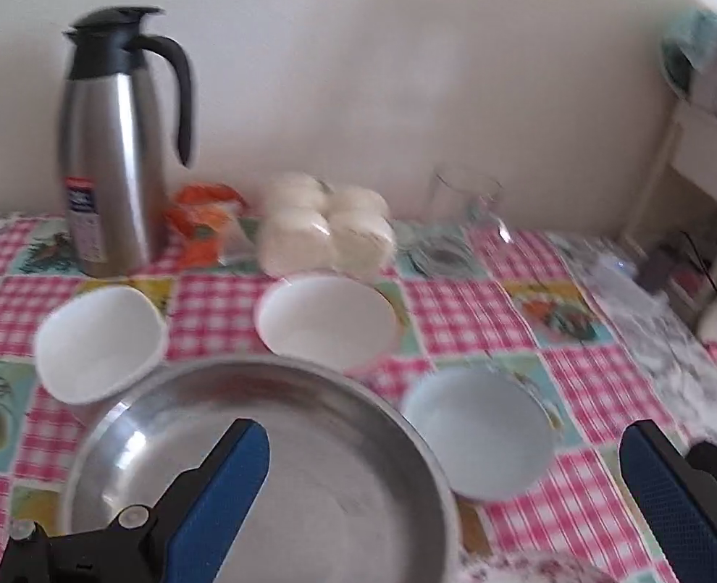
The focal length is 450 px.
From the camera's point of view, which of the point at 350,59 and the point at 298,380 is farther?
the point at 350,59

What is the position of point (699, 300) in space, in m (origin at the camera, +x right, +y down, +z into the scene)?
(0.520, 0.013, 0.538)

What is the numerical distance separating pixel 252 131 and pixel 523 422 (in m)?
0.474

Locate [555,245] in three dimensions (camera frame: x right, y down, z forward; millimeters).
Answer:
(294, -71, 618)

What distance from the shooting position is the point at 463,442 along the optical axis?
12.33 inches

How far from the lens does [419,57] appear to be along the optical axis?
516 mm

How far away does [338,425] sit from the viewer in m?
0.294

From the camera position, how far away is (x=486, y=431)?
32.0 centimetres

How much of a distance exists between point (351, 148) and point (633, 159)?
1.575 ft

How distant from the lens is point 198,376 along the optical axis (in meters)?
0.290

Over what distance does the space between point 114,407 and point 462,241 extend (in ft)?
1.272

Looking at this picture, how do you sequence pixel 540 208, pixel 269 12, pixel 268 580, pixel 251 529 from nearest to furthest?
pixel 268 580 < pixel 251 529 < pixel 269 12 < pixel 540 208

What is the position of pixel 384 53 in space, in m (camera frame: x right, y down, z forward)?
(0.021, -0.302, 0.508)

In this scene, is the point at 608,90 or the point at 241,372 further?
the point at 608,90

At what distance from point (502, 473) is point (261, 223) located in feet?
1.089

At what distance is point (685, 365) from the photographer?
0.443 metres

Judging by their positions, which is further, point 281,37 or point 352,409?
point 281,37

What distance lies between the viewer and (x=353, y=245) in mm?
462

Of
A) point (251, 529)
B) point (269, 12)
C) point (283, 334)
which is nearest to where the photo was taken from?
point (251, 529)

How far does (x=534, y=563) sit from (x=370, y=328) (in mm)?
227

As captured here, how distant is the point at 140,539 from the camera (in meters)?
0.064

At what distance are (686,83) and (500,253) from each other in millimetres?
432

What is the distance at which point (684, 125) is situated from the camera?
538 millimetres
